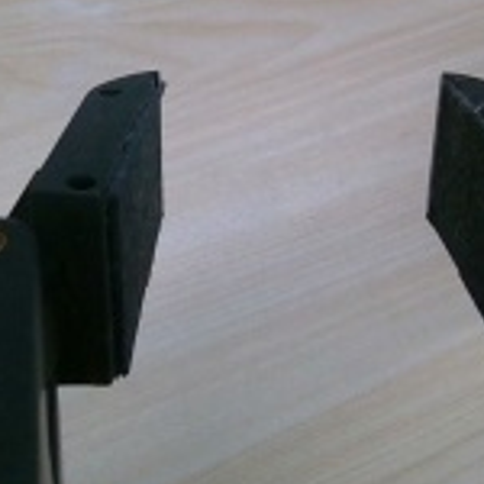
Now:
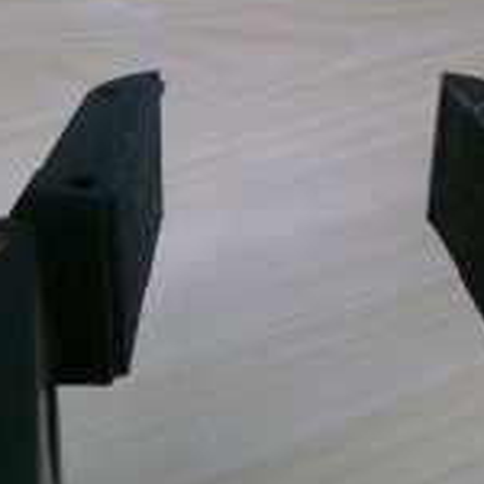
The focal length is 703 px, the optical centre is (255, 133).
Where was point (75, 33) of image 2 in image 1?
[25, 37]
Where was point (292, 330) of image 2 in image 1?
[252, 327]
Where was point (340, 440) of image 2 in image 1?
[304, 437]
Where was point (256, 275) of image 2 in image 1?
[215, 273]
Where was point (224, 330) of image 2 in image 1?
[182, 332]
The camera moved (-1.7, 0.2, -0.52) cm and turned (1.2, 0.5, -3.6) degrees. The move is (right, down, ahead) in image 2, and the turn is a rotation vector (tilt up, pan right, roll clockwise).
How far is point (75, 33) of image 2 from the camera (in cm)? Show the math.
Same point in image 1: (25, 37)
Lens distortion: small
With the camera's turn undone = (25, 37) rotated by (-1.2, -0.5, 3.6) degrees = (25, 37)
Disparity in x = 25 − 75 = -50 px
Pixels from centre = 25 − 255 = -230 px
Depth = (focal length × move right − pixels from centre × move ahead) ÷ disparity = (703 × (-1.7) − (-230) × (-0.52)) ÷ (-50) = (-1195.1 − 119.6) ÷ (-50) = -1314.7 ÷ (-50) = 26.3 cm
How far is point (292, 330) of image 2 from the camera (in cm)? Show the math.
Same point in image 1: (252, 327)
Lens distortion: small
With the camera's turn undone = (252, 327) rotated by (-1.2, -0.5, 3.6) degrees = (233, 342)
Disparity in x = 233 − 292 = -59 px
Pixels from centre = 233 − 255 = -22 px
Depth = (focal length × move right − pixels from centre × move ahead) ÷ disparity = (703 × (-1.7) − (-22) × (-0.52)) ÷ (-59) = (-1195.1 − 11.44) ÷ (-59) = -1206.54 ÷ (-59) = 20.4 cm
